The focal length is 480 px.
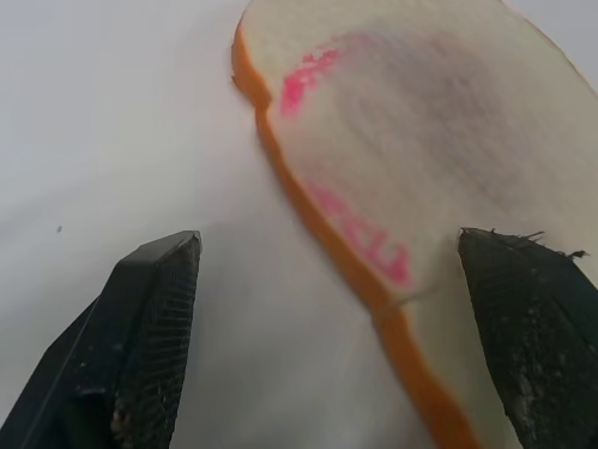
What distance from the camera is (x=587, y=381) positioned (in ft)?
0.21

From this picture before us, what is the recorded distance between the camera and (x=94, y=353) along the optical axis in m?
0.06

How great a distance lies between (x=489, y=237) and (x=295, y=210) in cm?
4.5

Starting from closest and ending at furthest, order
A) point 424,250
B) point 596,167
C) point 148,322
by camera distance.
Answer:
point 148,322 < point 424,250 < point 596,167

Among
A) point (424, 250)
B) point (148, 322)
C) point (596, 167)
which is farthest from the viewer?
point (596, 167)

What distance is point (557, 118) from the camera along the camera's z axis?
12.9 cm

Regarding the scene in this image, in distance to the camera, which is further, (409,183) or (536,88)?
(536,88)

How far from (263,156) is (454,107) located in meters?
0.05

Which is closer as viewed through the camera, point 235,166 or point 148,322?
point 148,322

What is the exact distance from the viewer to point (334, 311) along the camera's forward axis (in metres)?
0.11

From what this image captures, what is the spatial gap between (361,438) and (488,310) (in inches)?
1.45

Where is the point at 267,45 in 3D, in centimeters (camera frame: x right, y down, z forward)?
(-0.8, -4.6, 12.0)

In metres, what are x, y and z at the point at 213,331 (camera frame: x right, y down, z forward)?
(-0.018, 0.023, 0.102)

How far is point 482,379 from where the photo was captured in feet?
0.31

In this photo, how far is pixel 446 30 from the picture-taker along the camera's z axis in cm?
13.5

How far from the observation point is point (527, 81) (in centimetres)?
13.3

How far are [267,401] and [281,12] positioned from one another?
0.10m

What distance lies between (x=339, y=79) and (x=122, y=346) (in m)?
0.08

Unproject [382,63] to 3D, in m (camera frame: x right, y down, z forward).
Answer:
(0.022, -0.042, 0.123)

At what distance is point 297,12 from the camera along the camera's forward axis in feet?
0.42

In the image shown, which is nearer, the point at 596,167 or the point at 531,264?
the point at 531,264

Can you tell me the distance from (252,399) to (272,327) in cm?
1.6

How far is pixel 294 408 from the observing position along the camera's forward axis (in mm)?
100
